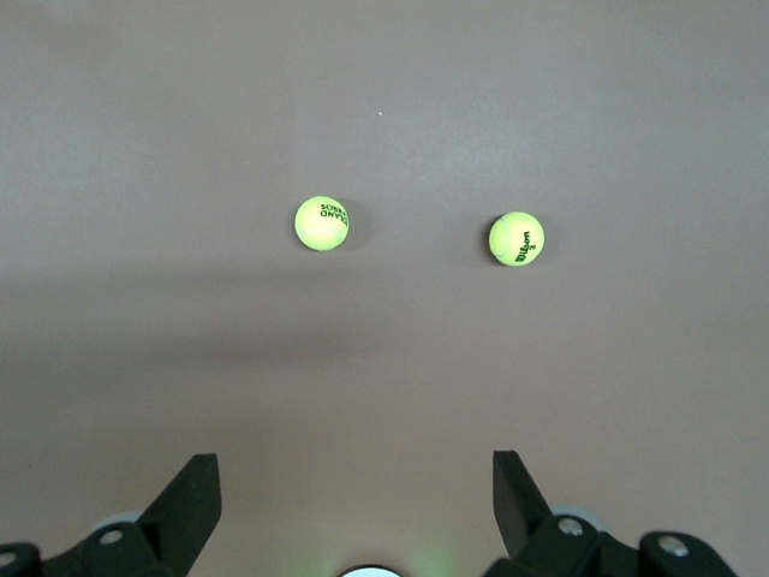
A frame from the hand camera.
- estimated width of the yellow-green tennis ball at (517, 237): 6.8 cm.
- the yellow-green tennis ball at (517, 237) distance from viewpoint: 57.8 cm.
